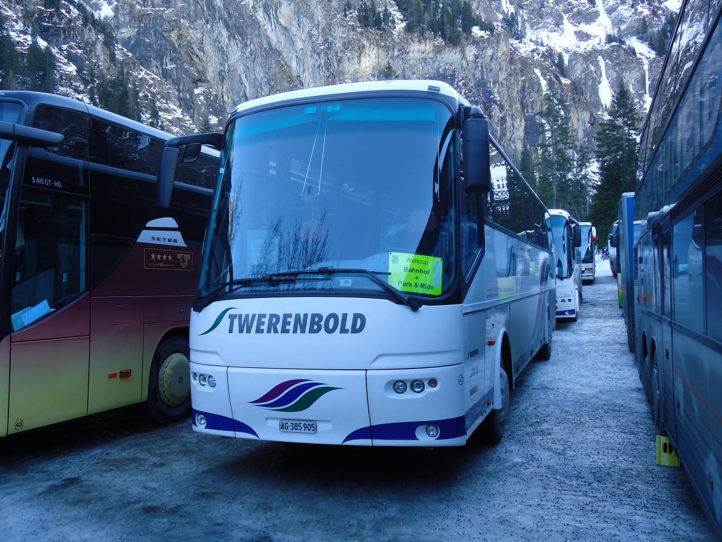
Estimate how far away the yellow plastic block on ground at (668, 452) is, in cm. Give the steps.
Edge pixels: (666, 436), (666, 466)
Physical size ~ 26.7 cm
Size in pixels = 466 - 436 = 30 px
Focal length ~ 610 px
Distance from the camera = focal length * physical size / size in pixels = 610 * 26.7 / 30 = 542.9 cm
